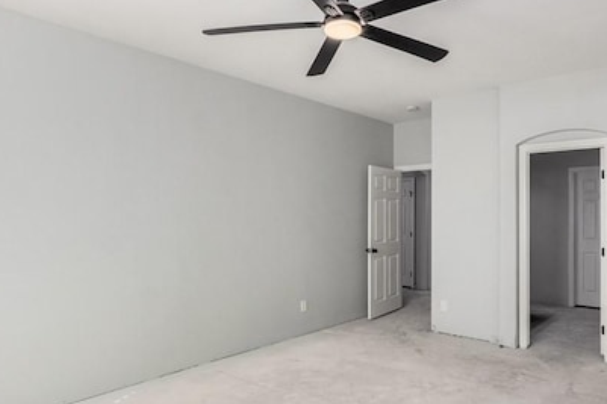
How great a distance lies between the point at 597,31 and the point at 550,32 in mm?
317

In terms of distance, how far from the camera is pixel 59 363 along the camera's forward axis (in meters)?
3.23

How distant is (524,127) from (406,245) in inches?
160

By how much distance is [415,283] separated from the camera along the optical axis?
25.8 ft

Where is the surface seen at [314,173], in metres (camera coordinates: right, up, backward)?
(0.13, 0.31, -5.14)

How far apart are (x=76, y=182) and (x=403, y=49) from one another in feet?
7.85

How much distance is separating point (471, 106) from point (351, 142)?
1.50 metres

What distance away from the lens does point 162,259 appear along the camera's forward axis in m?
3.82

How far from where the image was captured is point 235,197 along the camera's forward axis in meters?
4.36

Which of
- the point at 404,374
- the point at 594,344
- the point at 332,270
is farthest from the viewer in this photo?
the point at 332,270

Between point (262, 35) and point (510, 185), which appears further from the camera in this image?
point (510, 185)

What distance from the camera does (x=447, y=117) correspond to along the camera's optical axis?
4.87 meters

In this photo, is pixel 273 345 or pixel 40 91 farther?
pixel 273 345

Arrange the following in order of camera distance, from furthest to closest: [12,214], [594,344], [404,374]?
[594,344], [404,374], [12,214]

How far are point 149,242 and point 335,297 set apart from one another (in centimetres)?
241

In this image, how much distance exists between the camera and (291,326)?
4.84 m

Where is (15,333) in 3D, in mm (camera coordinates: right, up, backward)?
(-1815, -844, -3054)

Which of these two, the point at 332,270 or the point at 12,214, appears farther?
the point at 332,270

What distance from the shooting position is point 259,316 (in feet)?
14.9

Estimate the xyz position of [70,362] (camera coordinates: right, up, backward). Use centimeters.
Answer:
(-160, -112, -328)

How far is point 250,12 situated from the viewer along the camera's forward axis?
2931mm

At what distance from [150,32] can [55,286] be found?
1.87m

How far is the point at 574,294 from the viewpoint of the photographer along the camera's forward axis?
6160mm
